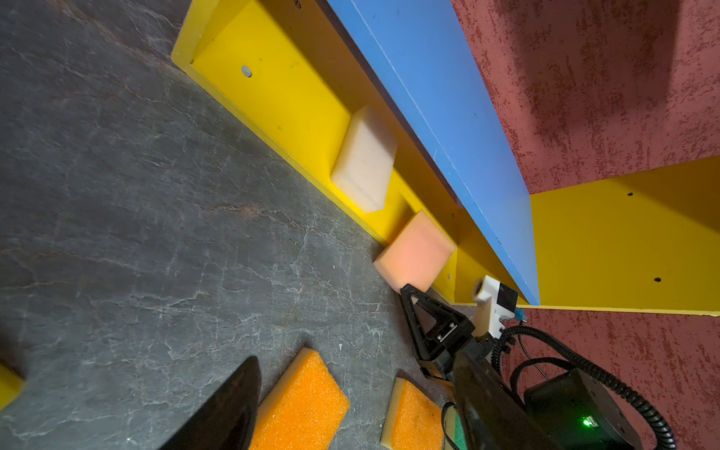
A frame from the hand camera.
In the real world, how long is the cream sponge, in inches? Spell it out.
=> five inches
Which one is closer to the lens, the cream sponge or the yellow bottom board, in this image?
=> the yellow bottom board
Judging from the image, how far is the cream sponge at (364, 159) from the yellow bottom board at (280, 98), in inches? Spell it out.
=> four inches
